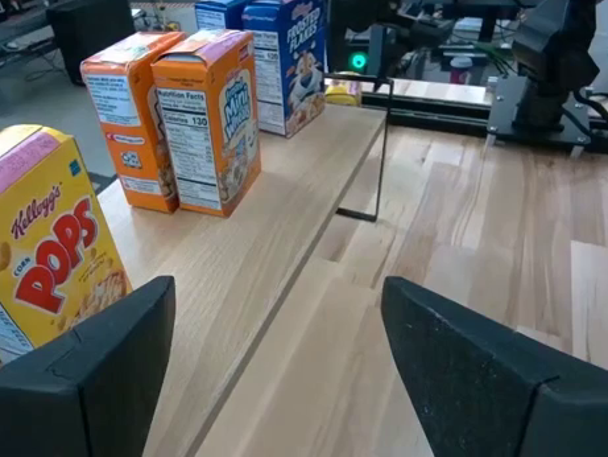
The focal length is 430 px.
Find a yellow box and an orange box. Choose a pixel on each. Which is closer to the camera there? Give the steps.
Yellow box: at (0, 223), depth ≈ 17.4 cm
Orange box: at (203, 71), depth ≈ 25.8 cm
Compare the depths: 17.4 < 25.8
Closer to the camera: yellow box
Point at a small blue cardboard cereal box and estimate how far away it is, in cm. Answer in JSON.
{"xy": [285, 15], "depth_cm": 34.2}
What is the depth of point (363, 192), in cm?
57.8
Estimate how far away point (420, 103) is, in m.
0.72
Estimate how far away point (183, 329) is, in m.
0.26
